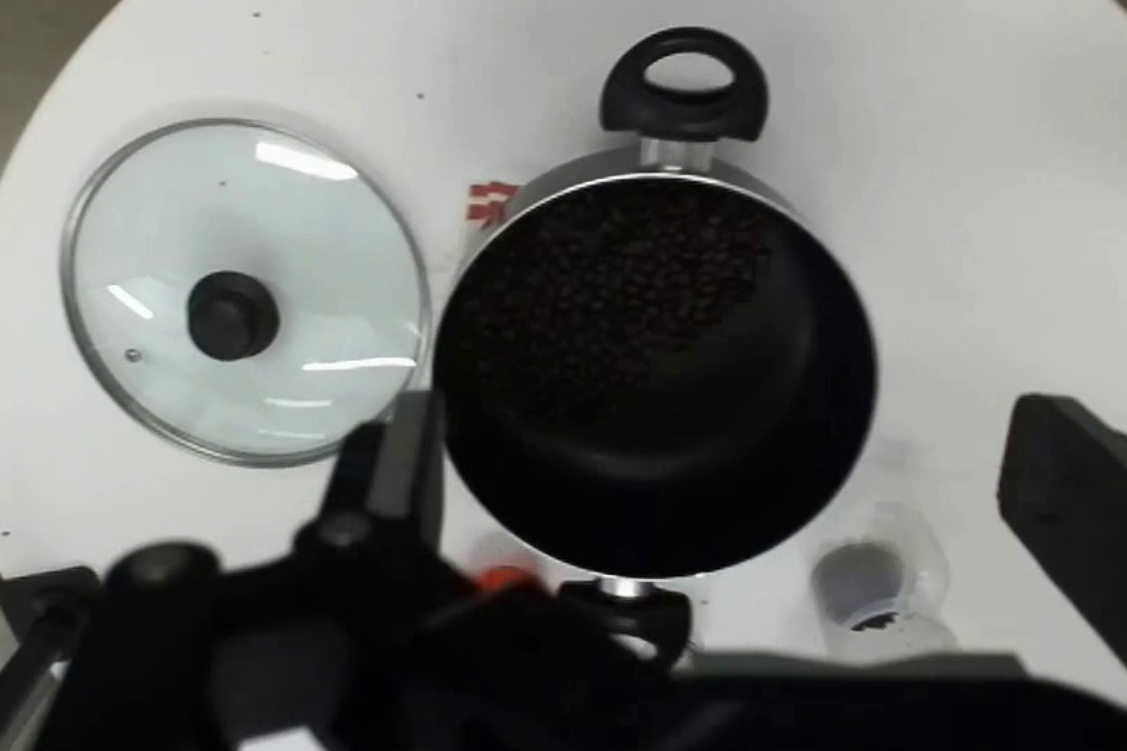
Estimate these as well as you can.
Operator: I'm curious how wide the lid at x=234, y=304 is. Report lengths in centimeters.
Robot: About 24.4 centimeters.
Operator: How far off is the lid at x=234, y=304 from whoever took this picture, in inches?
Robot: About 24.8 inches.
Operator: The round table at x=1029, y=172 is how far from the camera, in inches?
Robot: About 24.4 inches.
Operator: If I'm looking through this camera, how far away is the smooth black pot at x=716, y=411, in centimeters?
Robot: About 66.1 centimeters.
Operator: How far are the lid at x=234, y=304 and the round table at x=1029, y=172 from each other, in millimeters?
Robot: About 489 millimeters.
